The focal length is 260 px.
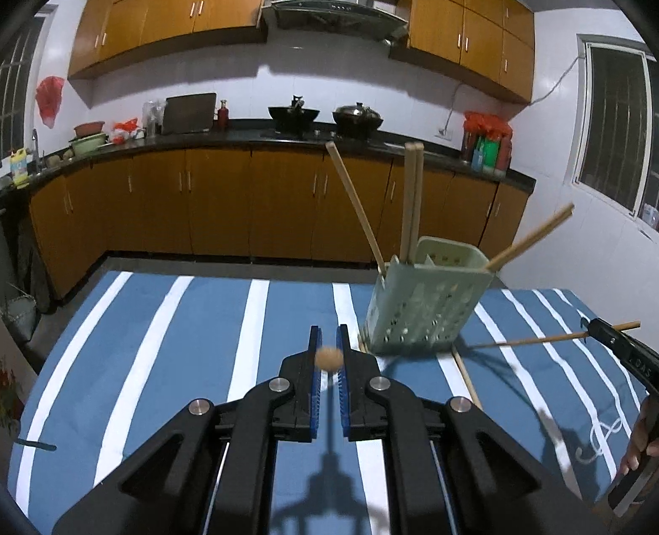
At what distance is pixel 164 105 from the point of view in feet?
4.38

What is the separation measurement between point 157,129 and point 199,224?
947 mm

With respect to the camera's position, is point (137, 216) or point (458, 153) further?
point (458, 153)

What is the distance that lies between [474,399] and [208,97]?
6.780ft

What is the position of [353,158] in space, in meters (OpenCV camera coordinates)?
(0.128, -0.576, 1.289)

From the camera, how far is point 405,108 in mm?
1632

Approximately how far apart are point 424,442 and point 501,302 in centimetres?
53.3

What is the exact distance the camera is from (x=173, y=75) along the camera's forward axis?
4.179 feet

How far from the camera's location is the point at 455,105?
161.6cm

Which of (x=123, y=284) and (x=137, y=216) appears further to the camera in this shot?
(x=137, y=216)

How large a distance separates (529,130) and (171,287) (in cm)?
234.1

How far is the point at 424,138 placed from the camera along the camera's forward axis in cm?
176.5

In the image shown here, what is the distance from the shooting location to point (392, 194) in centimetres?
141.8

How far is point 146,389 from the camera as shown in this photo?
0.21 metres

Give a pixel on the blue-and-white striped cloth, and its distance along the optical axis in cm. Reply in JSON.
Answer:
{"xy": [182, 352], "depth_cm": 27.0}

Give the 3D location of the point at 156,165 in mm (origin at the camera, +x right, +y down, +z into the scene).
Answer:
(-974, -578, 1149)

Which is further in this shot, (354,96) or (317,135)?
(354,96)

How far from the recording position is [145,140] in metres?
1.24
